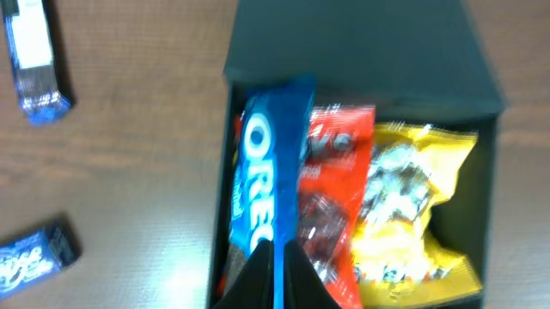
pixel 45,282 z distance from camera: 25.0 cm.
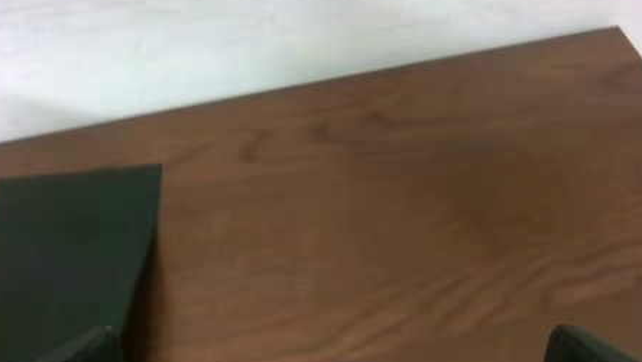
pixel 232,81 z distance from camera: 62.2 cm.
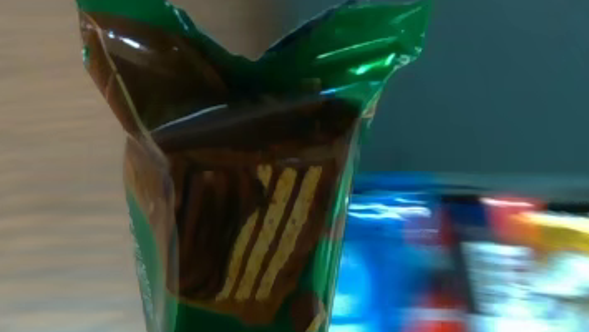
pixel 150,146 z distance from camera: 6.0 cm.
